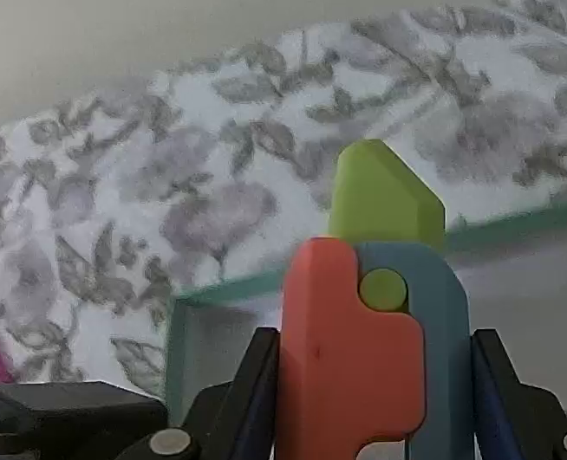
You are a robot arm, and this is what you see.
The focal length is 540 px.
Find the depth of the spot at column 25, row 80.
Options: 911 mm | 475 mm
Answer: 475 mm
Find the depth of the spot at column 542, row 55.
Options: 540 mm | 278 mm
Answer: 278 mm
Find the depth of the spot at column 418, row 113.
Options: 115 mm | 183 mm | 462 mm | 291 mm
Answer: 291 mm
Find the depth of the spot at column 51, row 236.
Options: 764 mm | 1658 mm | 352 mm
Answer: 352 mm
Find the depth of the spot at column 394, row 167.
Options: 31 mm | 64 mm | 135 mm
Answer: 135 mm
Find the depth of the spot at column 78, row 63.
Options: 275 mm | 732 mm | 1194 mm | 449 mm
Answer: 449 mm
